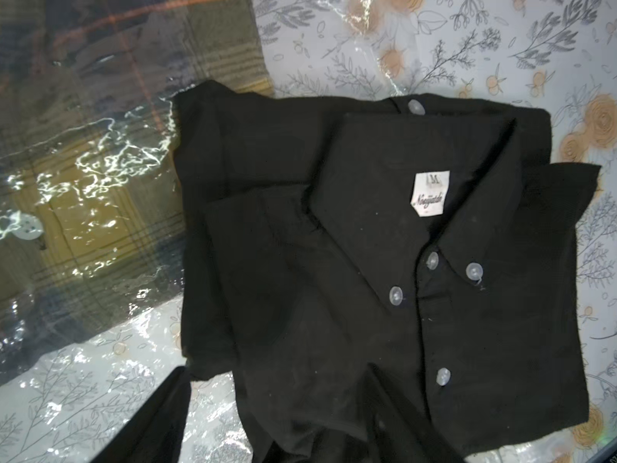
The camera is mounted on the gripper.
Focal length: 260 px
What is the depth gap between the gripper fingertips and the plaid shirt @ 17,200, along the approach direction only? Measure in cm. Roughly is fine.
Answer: 5
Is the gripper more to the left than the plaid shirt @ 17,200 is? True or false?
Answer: false
